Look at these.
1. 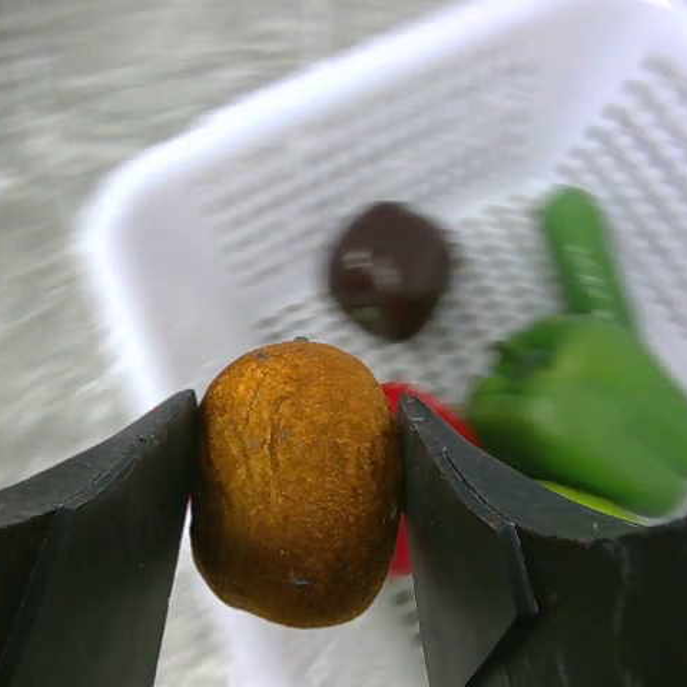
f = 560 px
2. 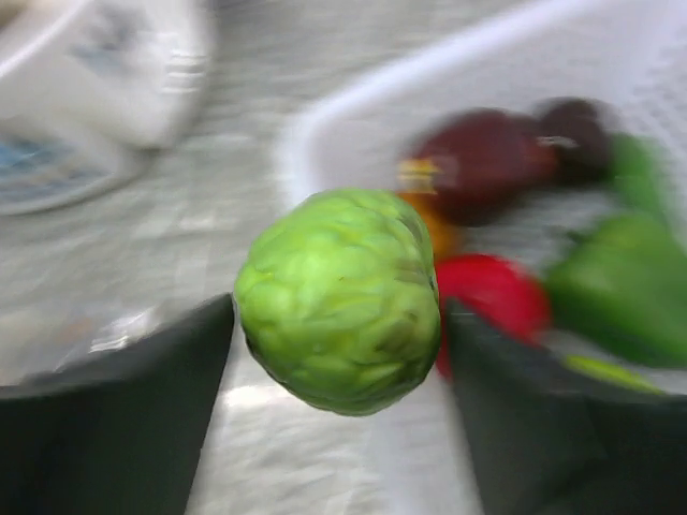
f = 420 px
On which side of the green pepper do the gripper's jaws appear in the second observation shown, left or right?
left

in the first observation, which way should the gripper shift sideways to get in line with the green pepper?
right

